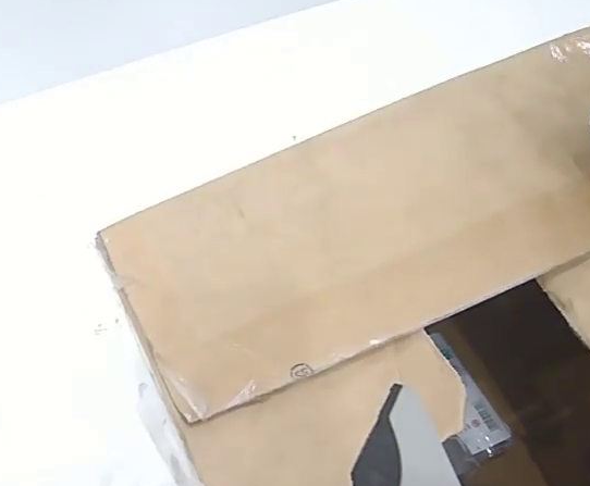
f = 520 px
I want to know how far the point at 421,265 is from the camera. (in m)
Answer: about 0.275 metres
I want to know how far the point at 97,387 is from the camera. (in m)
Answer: about 0.377 metres
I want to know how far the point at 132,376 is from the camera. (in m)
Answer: about 0.387 metres
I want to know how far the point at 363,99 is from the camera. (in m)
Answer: about 0.554 metres
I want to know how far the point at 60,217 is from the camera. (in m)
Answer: about 0.452 metres
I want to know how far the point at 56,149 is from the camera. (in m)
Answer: about 0.489 metres
